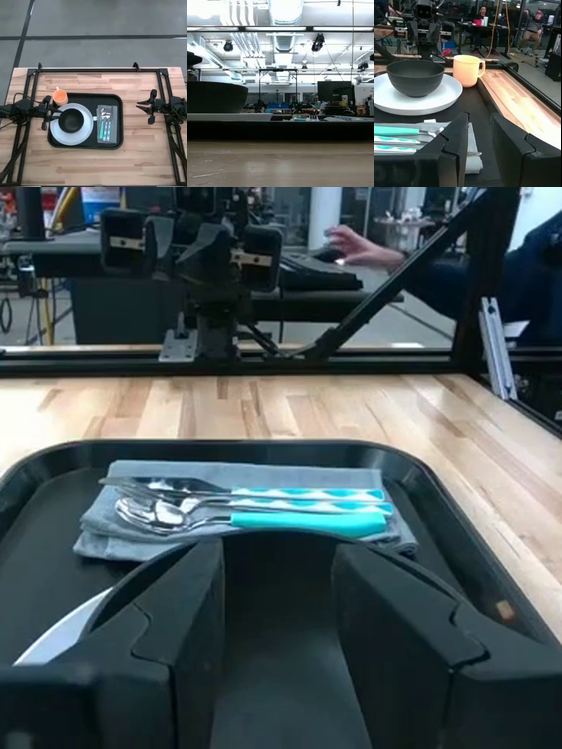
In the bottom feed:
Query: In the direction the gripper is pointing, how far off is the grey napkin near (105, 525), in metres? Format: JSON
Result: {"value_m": 0.229}
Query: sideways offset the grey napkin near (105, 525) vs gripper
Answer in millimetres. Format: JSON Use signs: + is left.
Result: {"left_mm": 103}
